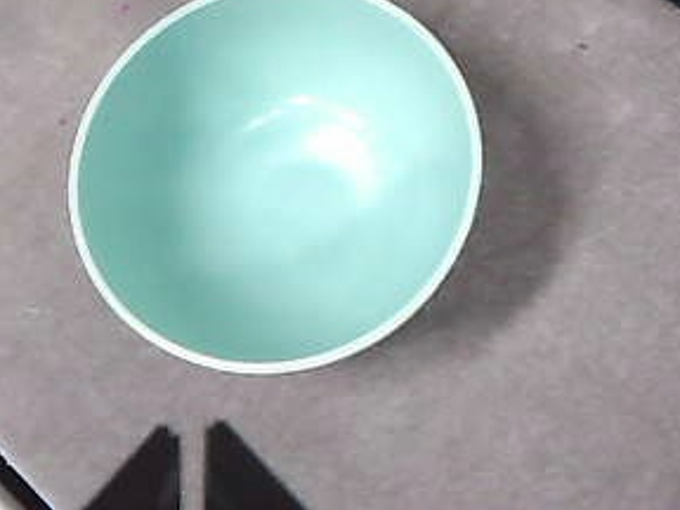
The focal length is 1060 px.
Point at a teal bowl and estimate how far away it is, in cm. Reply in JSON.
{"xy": [275, 173], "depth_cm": 35.7}
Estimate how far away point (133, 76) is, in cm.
32.6
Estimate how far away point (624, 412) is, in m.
0.310
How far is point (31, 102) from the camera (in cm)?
40.0
